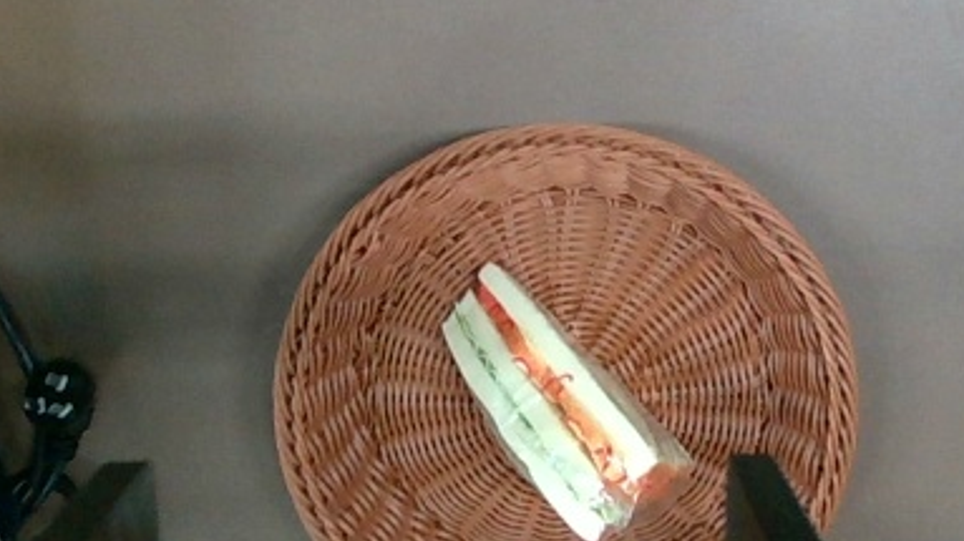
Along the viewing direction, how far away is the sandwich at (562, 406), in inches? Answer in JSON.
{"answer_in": 18.0}
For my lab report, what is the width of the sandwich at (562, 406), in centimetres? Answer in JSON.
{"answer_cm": 5.9}
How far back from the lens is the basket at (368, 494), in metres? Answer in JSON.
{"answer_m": 0.528}
